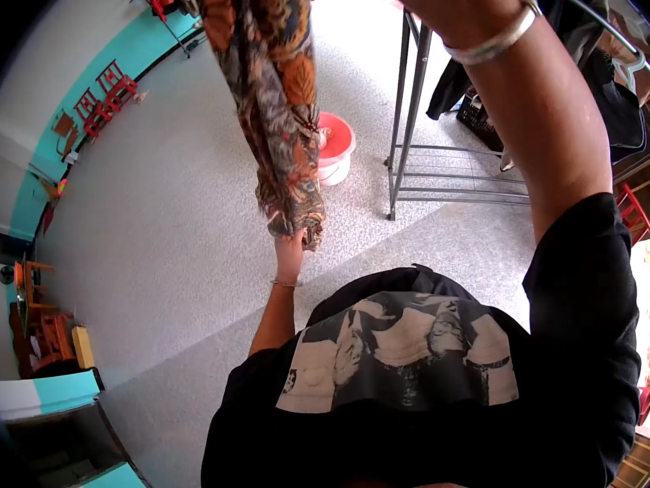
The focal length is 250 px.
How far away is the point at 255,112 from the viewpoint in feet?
0.648

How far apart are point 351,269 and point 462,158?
1.060 meters

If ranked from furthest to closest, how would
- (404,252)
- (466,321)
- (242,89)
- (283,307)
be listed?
(404,252), (283,307), (466,321), (242,89)

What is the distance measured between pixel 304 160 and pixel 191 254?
162.7cm

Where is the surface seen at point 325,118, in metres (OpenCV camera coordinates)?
(-0.007, -0.733, 1.334)

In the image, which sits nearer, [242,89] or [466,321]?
[242,89]

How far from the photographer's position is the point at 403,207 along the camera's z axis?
141.6cm

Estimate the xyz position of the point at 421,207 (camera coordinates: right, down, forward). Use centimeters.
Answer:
(57.4, -22.5, 140.6)

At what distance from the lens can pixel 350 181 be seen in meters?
1.499

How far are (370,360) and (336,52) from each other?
2561 mm

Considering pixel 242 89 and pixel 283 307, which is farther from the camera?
pixel 283 307

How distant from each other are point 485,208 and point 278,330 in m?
1.496

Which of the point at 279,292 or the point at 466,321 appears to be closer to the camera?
the point at 466,321

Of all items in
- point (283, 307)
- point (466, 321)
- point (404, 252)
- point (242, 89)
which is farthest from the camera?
point (404, 252)

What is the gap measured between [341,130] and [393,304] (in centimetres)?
121.7

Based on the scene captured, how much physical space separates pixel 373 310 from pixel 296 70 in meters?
0.247

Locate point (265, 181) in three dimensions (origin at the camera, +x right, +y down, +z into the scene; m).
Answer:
(-0.091, -0.094, 0.365)

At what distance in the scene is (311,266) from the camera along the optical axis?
1.447 m

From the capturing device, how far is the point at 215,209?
165.2 centimetres

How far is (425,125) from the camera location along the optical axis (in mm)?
1506

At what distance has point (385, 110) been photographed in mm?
1607

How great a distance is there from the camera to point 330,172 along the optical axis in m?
1.239

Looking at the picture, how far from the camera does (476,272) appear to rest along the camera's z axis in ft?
4.135
